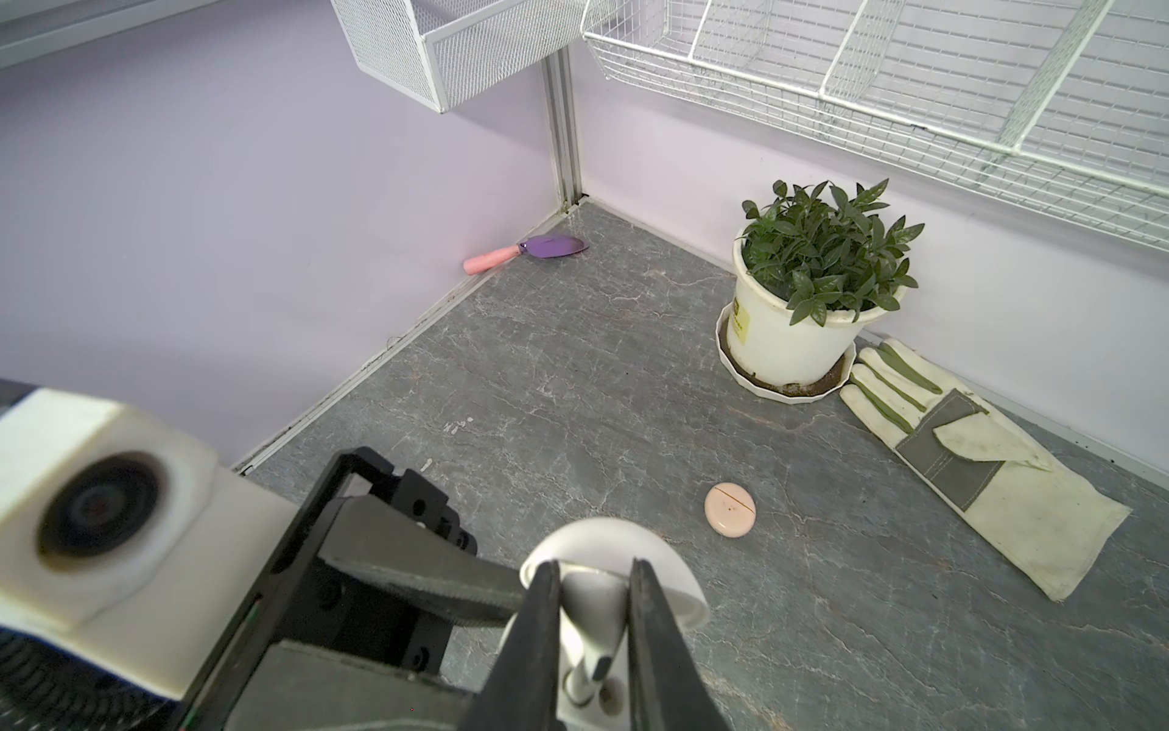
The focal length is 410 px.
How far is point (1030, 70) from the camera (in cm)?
32.3
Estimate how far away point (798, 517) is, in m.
0.420
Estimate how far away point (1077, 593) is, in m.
0.367
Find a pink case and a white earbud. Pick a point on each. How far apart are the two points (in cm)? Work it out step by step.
Pink case: pixel (729, 510), depth: about 40.9 cm
White earbud: pixel (591, 632), depth: about 8.9 cm
Gap in the image plane: about 16.6 cm
Depth gap = 40.9 - 8.9 = 32.0 cm
Distance = sqrt(gap in the image plane^2 + depth gap^2) = sqrt(16.6^2 + 32.0^2) = 36.0 cm
